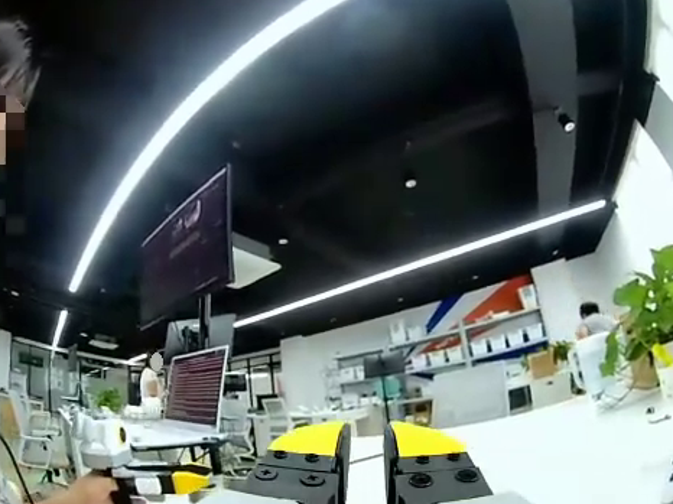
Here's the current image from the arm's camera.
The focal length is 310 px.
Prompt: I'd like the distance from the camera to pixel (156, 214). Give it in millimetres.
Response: around 3008 millimetres

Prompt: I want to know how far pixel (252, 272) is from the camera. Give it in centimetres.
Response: around 369.9 centimetres

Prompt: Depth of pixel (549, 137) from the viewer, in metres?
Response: around 2.212 metres

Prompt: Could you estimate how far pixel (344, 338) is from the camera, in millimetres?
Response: around 5735 millimetres

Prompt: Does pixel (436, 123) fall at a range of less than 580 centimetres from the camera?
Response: yes

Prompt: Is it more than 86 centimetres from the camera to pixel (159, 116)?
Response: yes

